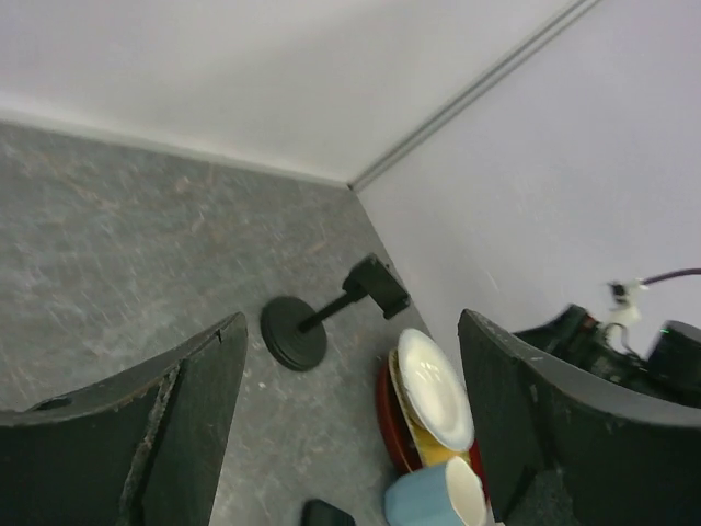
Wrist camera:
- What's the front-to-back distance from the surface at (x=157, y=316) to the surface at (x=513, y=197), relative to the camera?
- ~41.8 cm
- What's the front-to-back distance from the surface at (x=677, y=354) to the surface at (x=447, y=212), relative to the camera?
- ~51.6 cm
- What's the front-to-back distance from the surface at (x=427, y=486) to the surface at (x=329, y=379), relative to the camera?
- ~9.1 cm
